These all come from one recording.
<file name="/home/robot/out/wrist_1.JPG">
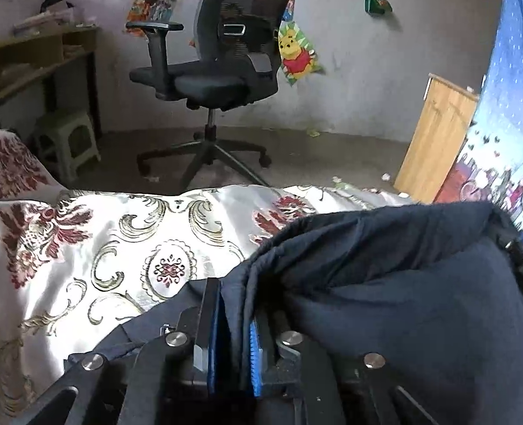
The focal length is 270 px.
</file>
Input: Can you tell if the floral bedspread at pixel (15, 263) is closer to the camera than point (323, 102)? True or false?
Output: True
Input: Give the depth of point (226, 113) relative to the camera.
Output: 1.72 meters, roughly.
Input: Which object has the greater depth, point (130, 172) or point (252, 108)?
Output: Point (252, 108) sits farther back.
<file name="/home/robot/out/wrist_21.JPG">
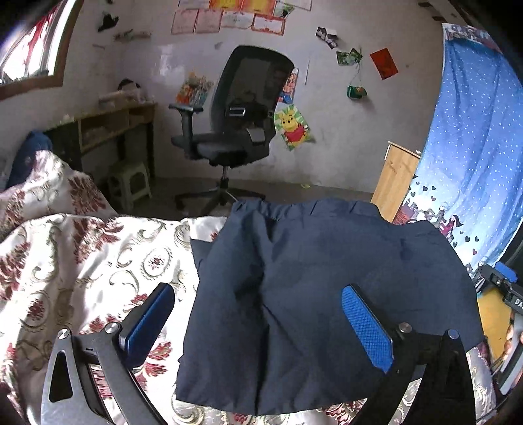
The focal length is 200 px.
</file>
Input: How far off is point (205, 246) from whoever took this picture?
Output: Depth: 0.33 meters.
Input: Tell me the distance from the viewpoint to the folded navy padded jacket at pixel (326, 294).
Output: That's 0.20 meters.
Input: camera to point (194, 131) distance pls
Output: 1.52 meters, roughly.
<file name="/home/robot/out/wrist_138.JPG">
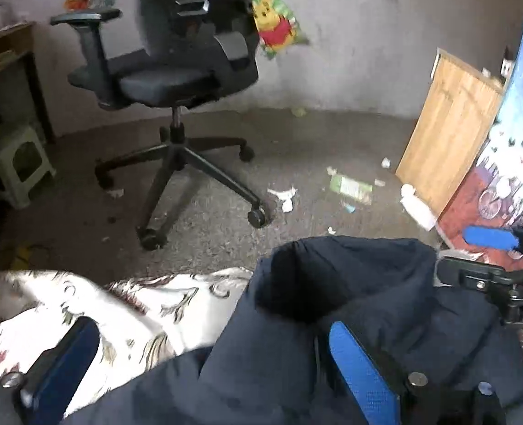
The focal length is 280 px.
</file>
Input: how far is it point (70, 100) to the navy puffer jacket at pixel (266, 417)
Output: Around 1.61 meters.
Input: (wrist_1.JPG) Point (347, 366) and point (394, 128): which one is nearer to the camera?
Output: That's point (347, 366).
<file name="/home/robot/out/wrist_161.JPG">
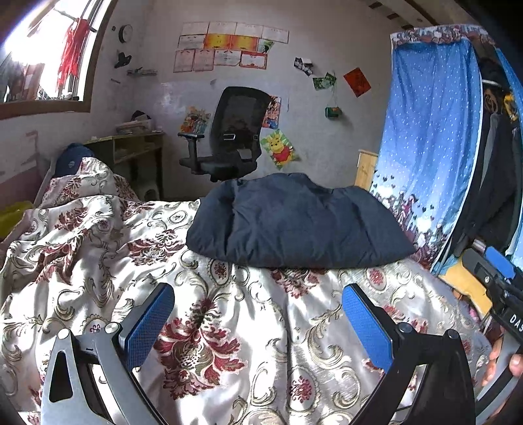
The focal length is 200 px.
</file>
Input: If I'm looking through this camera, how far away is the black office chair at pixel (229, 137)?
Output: Around 1.14 meters.
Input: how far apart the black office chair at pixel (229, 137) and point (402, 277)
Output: I get 1.15 meters.
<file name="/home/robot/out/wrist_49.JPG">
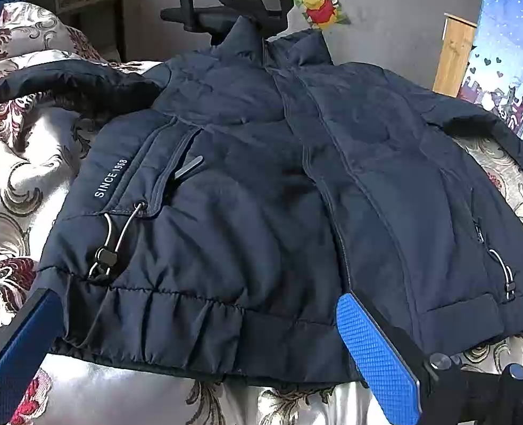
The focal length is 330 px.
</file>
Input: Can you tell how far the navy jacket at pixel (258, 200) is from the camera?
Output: Somewhere near 0.22 meters.
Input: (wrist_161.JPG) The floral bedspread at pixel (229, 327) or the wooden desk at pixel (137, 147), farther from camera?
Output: It's the wooden desk.
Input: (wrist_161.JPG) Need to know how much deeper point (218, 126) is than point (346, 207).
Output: 0.60 meters.
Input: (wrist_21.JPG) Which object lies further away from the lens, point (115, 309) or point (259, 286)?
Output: Farther: point (115, 309)
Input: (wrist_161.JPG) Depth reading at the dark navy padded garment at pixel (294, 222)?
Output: I'd estimate 0.41 meters.
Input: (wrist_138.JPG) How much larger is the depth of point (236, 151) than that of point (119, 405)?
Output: Approximately 1.16 meters.
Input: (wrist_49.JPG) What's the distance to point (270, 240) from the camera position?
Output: Somewhere near 0.21 meters.
